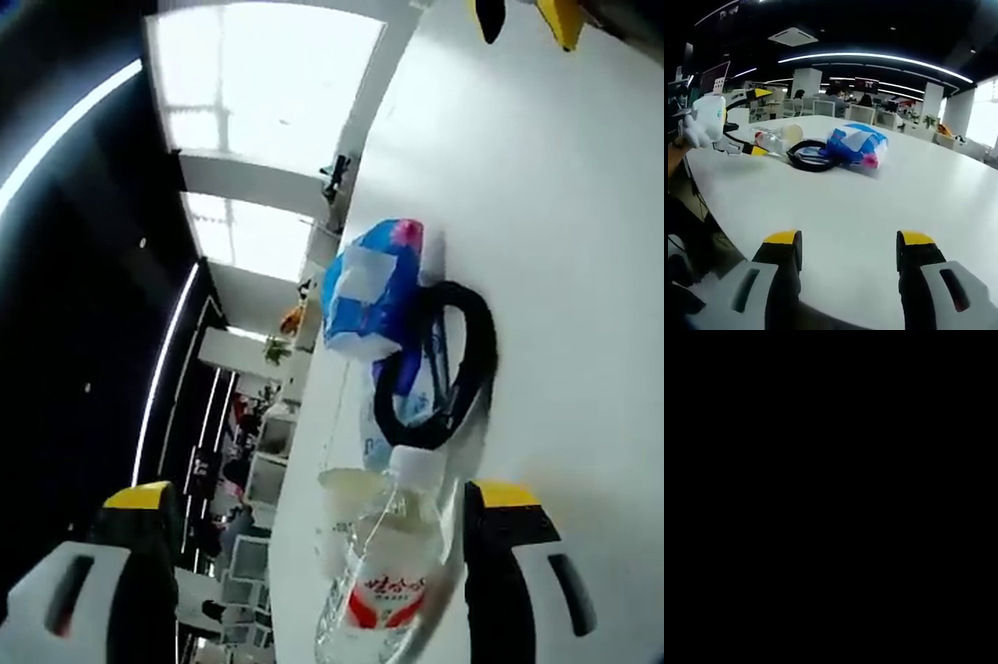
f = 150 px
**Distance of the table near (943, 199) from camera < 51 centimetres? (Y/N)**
Y

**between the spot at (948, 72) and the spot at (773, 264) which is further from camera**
the spot at (948, 72)

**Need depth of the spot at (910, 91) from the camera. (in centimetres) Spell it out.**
four hundred thirty-six centimetres

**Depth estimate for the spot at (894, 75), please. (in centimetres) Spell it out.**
four hundred twenty-eight centimetres

